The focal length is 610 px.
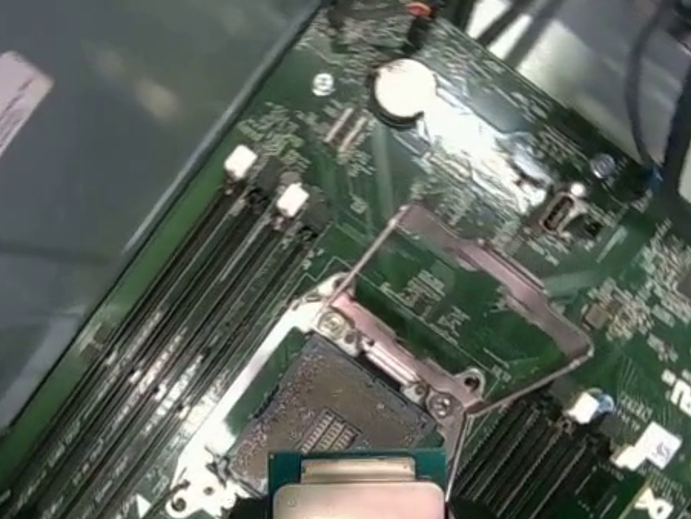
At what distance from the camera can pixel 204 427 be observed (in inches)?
8.15

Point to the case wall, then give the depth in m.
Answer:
(65, 220), 0.148 m

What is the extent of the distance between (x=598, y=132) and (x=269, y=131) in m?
0.115

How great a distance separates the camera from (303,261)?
212mm

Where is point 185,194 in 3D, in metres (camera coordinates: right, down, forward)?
(-0.056, -0.022, 0.210)

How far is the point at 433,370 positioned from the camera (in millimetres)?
204

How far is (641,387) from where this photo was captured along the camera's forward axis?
8.49 inches

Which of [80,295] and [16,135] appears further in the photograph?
[80,295]

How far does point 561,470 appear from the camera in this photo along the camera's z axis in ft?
0.682

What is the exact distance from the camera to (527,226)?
21.6 centimetres

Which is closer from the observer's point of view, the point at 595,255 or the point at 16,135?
the point at 16,135

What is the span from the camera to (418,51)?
21.7cm

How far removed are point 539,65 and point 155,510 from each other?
0.702 ft

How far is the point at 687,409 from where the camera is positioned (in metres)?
0.216

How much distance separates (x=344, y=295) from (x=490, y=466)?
78 mm

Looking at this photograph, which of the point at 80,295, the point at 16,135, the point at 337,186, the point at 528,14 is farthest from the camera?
the point at 528,14

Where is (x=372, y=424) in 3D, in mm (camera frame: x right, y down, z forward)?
(9, 57, 208)

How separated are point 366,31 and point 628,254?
0.397ft
